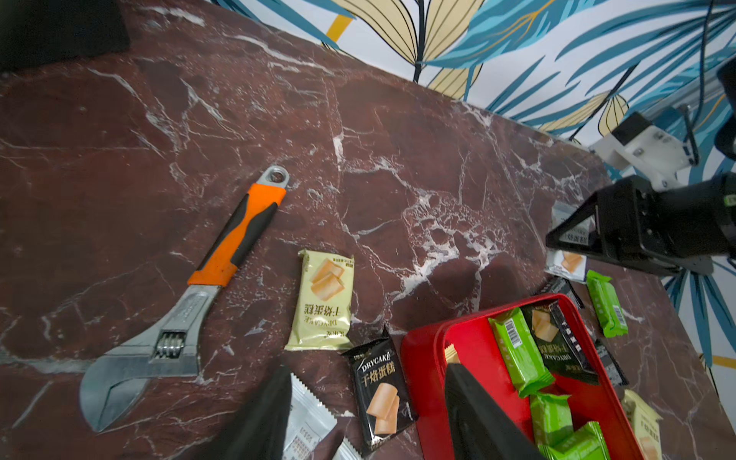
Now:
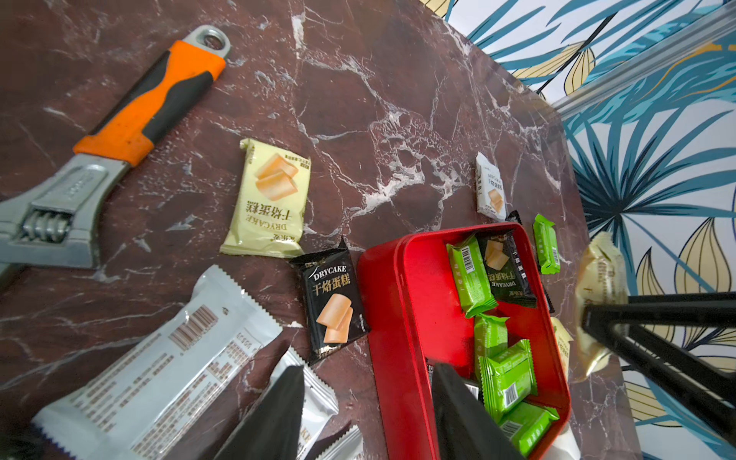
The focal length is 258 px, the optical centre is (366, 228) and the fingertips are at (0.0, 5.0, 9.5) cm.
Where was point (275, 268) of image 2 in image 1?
[328, 359]
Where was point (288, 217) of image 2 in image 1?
[337, 313]
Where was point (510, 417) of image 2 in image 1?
out of view
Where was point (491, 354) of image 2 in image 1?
[553, 441]
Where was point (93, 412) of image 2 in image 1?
out of view
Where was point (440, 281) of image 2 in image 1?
[486, 357]
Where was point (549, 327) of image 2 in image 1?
[618, 407]
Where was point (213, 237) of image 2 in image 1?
[279, 336]
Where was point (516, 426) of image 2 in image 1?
out of view
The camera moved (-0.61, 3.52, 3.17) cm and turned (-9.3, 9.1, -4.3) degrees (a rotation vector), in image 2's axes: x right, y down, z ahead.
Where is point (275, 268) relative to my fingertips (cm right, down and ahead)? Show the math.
Same point in image 1: (328, 359)
Lens distortion: small, but non-square pixels can throw off triangulation
Estimated depth ~ 18.5 cm
Right of the camera ~ -6.6 cm
Down from the camera ~ 2.6 cm
Offset = (right, down, depth) - fingertips = (-6.6, 2.6, 18.5) - (0.0, 5.0, 9.5) = (-6.6, -2.4, 9.0) cm
Between the fingers? no
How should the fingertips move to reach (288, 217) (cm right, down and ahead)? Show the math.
Same point in image 1: (337, 313)
Lens distortion: small, but non-square pixels can throw off triangulation
Estimated depth ~ 18.4 cm
Right of the camera = (x - centre x) * depth / focal length = (288 - 366) * 18.4 / 258 = -5.6 cm
Down from the camera = (y - centre y) * depth / focal length = (217 - 228) * 18.4 / 258 = -0.8 cm
Offset = (right, down, depth) - fingertips = (-5.6, -0.8, 18.4) - (0.0, 5.0, 9.5) = (-5.6, -5.8, 8.9) cm
Between the fingers? no
